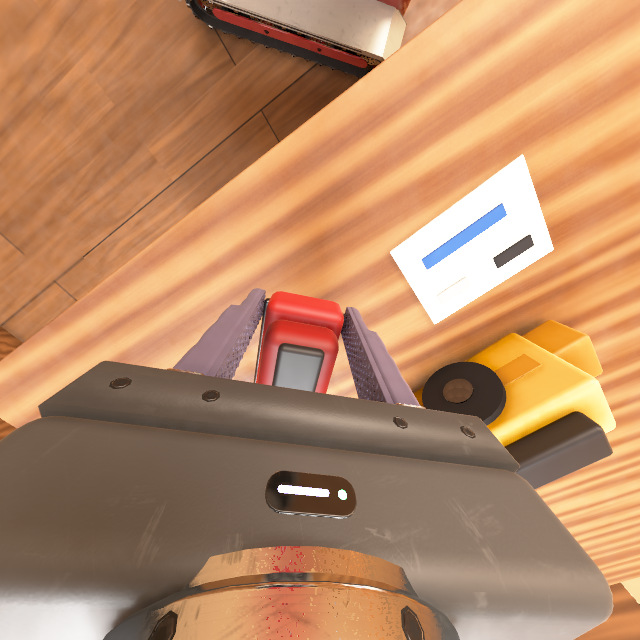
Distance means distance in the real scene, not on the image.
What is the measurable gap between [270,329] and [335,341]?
0.145 ft

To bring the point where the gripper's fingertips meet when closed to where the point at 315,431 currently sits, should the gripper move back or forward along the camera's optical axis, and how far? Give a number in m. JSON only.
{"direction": "back", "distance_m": 0.143}

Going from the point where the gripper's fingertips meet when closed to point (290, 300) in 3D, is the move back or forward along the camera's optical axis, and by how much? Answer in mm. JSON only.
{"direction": "back", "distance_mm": 32}

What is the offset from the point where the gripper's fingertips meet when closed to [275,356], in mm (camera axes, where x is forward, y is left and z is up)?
(-56, 15, -32)

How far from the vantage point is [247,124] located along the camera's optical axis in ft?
2.69

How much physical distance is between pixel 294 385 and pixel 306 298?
0.227 ft

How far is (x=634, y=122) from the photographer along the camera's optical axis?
236mm

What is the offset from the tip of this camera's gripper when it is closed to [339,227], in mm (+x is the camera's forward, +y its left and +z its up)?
(56, -36, 96)

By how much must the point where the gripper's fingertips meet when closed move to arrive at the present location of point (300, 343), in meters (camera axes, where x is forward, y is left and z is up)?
(-0.057, -0.001, -0.023)

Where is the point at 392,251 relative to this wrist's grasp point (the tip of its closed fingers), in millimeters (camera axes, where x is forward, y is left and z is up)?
(66, -98, 72)

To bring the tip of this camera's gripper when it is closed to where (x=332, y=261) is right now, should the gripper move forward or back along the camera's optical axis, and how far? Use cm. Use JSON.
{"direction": "forward", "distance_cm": 7.1}

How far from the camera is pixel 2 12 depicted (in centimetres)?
69.0

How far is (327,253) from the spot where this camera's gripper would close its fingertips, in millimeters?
99

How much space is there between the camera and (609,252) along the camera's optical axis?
28.8 cm

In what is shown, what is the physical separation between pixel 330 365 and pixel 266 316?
59 mm

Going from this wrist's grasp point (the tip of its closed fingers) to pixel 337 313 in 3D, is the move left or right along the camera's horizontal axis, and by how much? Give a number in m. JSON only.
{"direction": "right", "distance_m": 0.027}

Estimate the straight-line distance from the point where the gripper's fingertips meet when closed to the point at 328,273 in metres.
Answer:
0.09

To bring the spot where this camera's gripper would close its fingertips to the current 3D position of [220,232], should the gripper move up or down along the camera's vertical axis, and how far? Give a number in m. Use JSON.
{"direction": "up", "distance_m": 0.089}

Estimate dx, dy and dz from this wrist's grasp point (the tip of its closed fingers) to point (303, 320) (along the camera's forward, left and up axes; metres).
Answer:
(-0.036, -0.002, -0.009)

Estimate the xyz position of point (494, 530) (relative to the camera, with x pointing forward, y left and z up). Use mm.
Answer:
(51, -38, -45)
